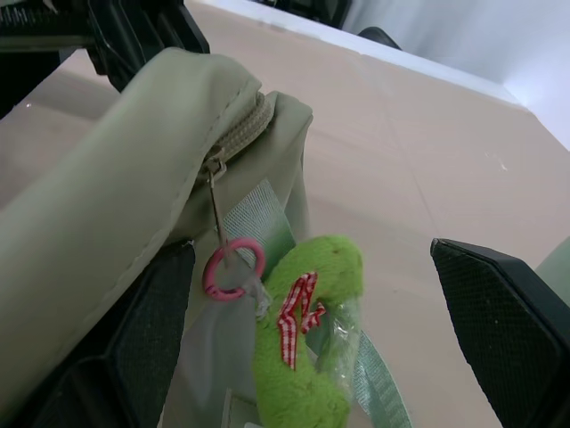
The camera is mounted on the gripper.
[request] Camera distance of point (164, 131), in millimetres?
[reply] approx. 75 millimetres
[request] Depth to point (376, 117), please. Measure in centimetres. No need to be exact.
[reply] approx. 45 centimetres
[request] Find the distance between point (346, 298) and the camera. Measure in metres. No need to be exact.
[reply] approx. 0.14 metres
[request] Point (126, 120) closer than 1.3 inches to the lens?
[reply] no
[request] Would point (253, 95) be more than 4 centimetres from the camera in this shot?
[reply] yes
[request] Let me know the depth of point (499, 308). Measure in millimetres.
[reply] approx. 70 millimetres
